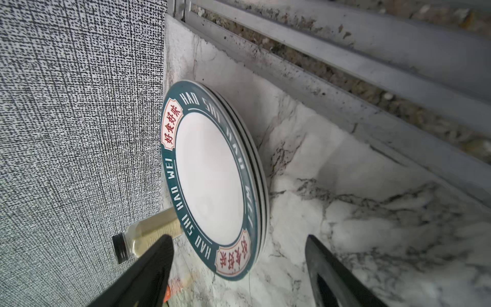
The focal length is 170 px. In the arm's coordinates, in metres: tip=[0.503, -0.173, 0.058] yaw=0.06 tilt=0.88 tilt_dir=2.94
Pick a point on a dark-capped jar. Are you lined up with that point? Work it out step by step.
Dark-capped jar: pixel (149, 233)
Where the gripper would land if lowered vertically: (289, 212)
Gap right in the image ≈ -0.220 m
Gap up in the image ≈ -0.128 m
Image right, in the arm's axes = (cos(yaw), sin(yaw)) = (cos(0.06), sin(0.06)) = (0.998, 0.060)
Image up, in the arm's axes = (-sin(yaw), cos(yaw)) = (-0.060, 0.998)
Move = gap right · image right + gap up · image up = -0.220 · (0.998, 0.060) + (-0.128) · (-0.060, 0.998) = (-0.212, -0.141) m
New position = tip + move = (0.503, -0.173) + (-0.212, -0.141) = (0.291, -0.314) m
Length of the move = √((-0.212)² + (-0.141)²) = 0.255 m
Lined up (within 0.02 m)? 0.255 ≥ 0.02, so no
